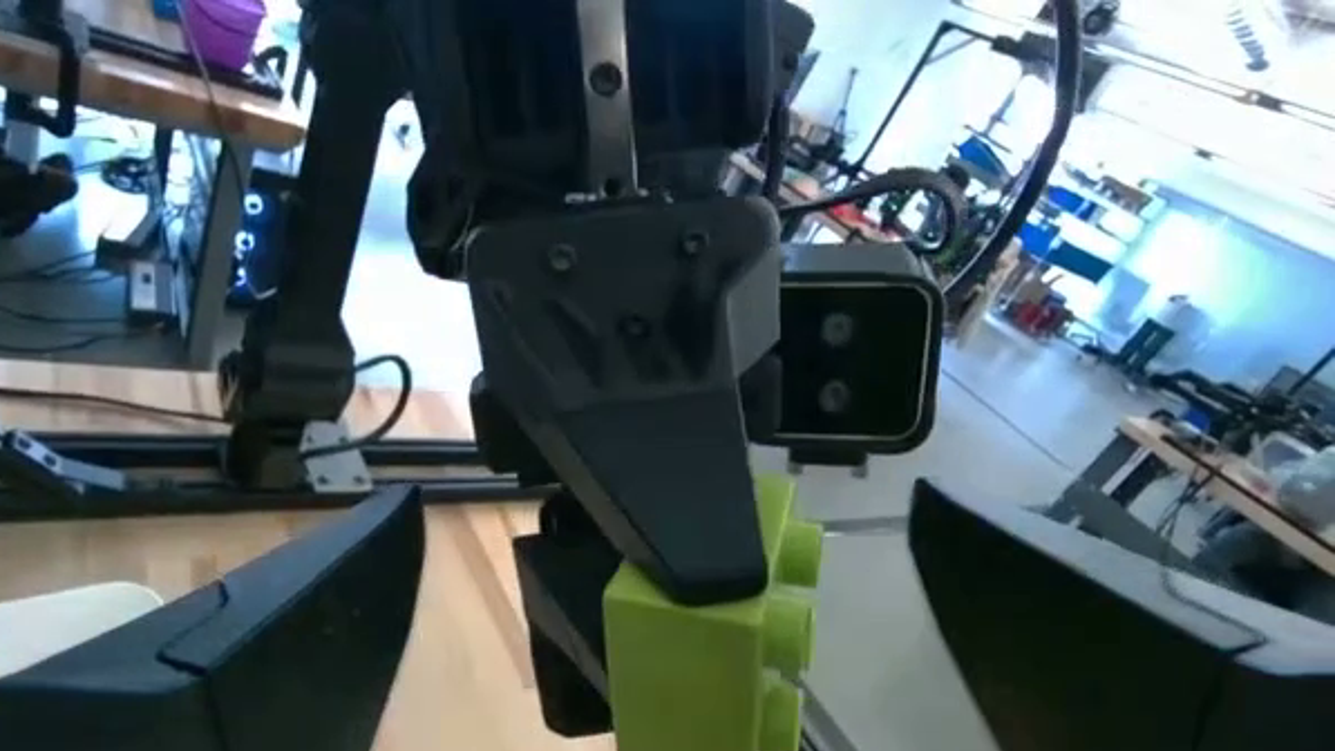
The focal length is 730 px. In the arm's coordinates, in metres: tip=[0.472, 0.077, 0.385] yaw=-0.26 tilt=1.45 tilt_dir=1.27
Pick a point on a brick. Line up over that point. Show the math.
Brick: at (714, 658)
Going straight down, the gripper lands at: (688, 524)
Gap right in the picture ≈ 0.003 m
Gap up in the picture ≈ -0.022 m
Picture right, in the arm's axes = (cos(yaw), sin(yaw)) = (cos(-0.26), sin(-0.26)) = (0.966, -0.257)
Picture up, in the arm's axes = (-sin(yaw), cos(yaw)) = (0.257, 0.966)
Move = gap right · picture right + gap up · picture up = 0.003 · (0.966, -0.257) + (-0.022) · (0.257, 0.966) = (-0.003, -0.022) m
New position = tip + move = (0.472, 0.077) + (-0.003, -0.022) = (0.469, 0.055) m
Length of the move = √((-0.003)² + (-0.022)²) = 0.022 m
Lined up already (within 0.02 m)? 0.022 ≥ 0.02, so no
